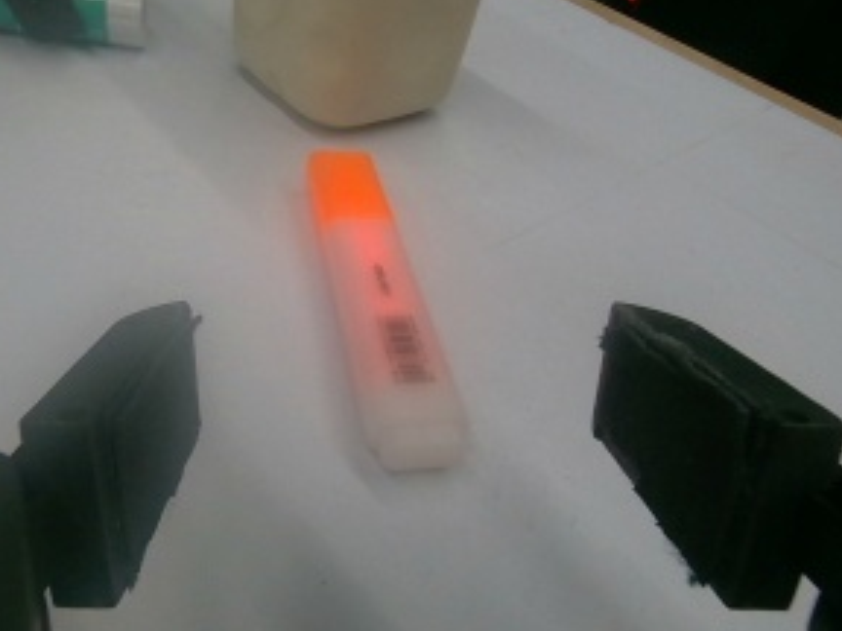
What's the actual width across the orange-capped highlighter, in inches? Around 0.9 inches
